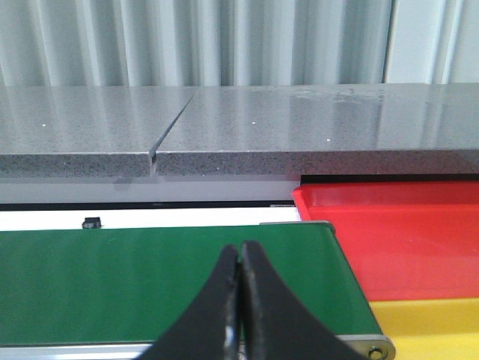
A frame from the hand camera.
After a 10 in push forward along its pointing axis, is the end effector still shy of the yellow tray located at (426,329)? (Y/N)
Answer: N
Is the red plastic tray located at (408,235) less than 20 in from the gripper's fingertips? (Y/N)
Answer: Y
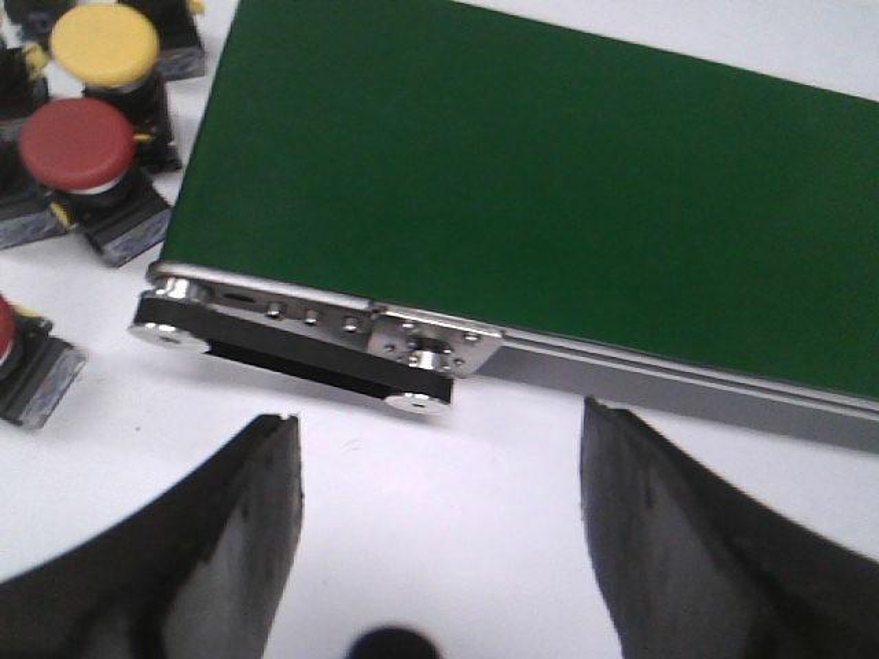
After a 11 in push forward along its pointing axis, is the end effector still shy of the red button located at (77,140)? (Y/N)
Answer: N
Is the yellow button located at (102,41) less than 7 in from the gripper's fingertips? (Y/N)
Answer: N
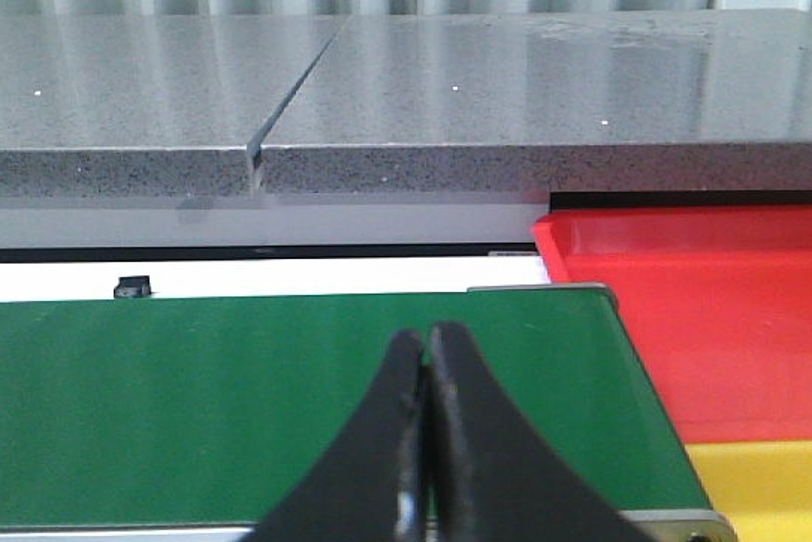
After a 25 in push forward along its pointing axis, is the end effector still shy of the red tray located at (763,312)? (Y/N)
Answer: N
Is the yellow tray located at (803,499) less than 30 in from the gripper's fingertips? (Y/N)
Answer: Y
